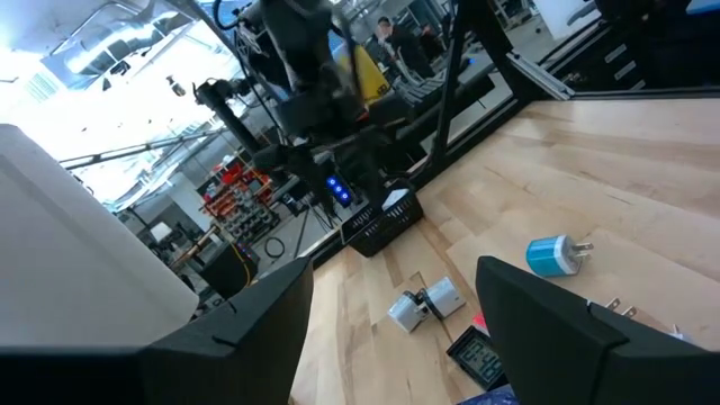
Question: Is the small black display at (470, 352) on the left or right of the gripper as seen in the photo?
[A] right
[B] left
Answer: A

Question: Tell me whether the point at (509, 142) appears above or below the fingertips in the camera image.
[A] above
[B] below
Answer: A

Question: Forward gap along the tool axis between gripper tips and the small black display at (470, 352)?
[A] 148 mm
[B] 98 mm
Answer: A

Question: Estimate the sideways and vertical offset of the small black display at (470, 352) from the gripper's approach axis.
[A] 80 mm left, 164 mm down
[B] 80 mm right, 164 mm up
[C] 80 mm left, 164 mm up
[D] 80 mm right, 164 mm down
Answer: D

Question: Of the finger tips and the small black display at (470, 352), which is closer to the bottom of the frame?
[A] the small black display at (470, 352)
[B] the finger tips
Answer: A

